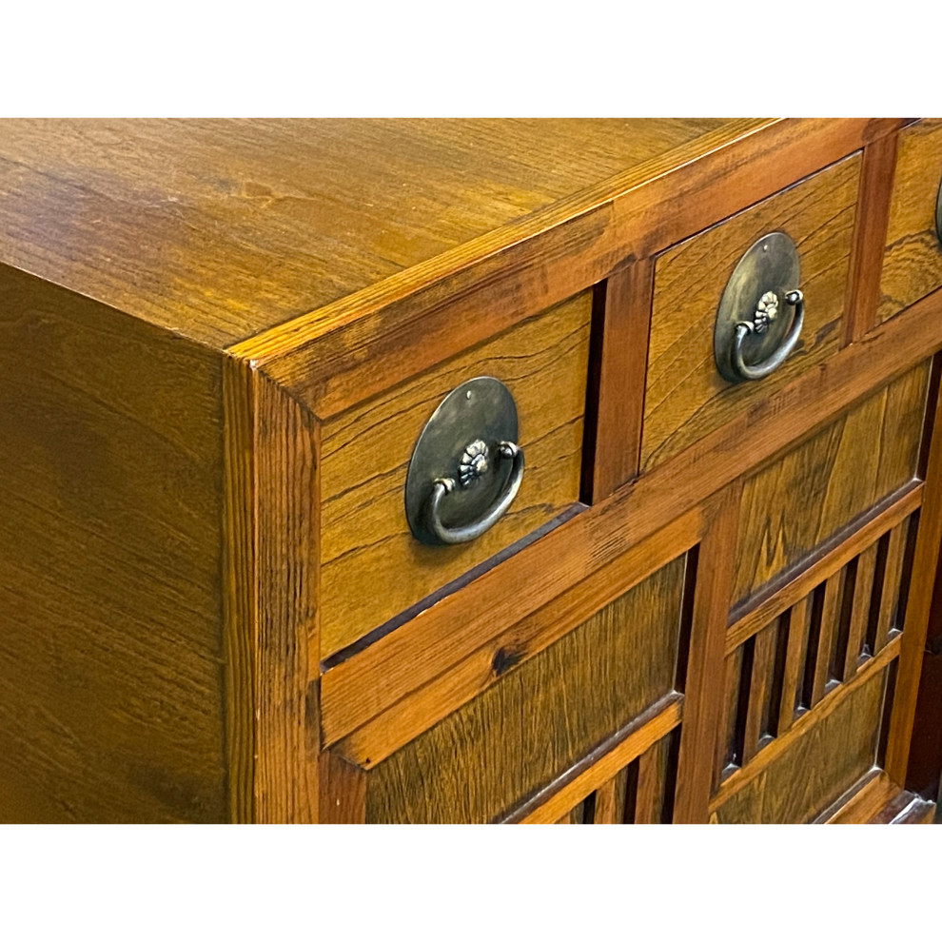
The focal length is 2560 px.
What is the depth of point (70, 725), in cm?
119.9
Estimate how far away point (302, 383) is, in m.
1.050
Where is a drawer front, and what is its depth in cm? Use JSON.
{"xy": [385, 451], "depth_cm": 112.3}
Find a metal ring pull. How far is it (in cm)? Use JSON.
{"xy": [492, 510], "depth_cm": 119.9}
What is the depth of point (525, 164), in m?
1.221
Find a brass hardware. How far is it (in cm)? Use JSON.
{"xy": [464, 465], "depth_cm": 117.1}
